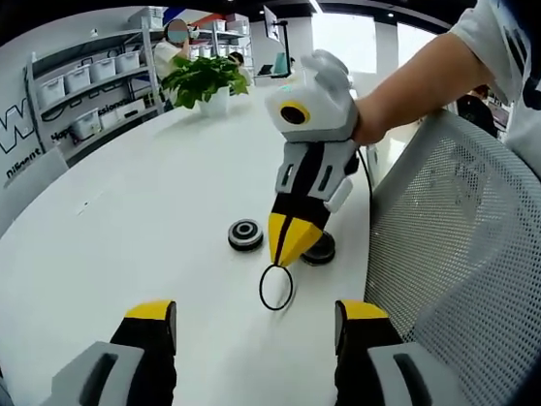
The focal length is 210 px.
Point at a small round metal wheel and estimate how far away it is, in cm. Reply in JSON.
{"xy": [245, 235], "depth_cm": 23.8}
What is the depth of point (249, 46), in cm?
352.8
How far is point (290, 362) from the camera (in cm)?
14.2
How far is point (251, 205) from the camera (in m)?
0.311
